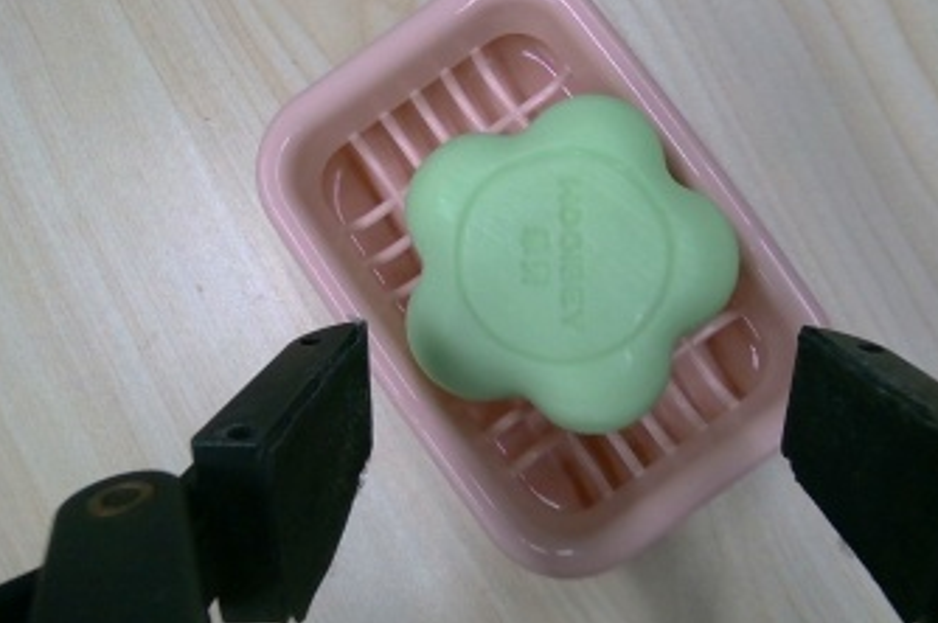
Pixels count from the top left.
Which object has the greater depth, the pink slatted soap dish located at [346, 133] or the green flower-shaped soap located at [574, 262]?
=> Looks like the pink slatted soap dish.
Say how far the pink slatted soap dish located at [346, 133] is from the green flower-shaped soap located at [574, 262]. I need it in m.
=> Estimated: 0.065 meters.
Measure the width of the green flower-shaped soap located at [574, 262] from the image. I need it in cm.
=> Close to 5.9 centimeters.
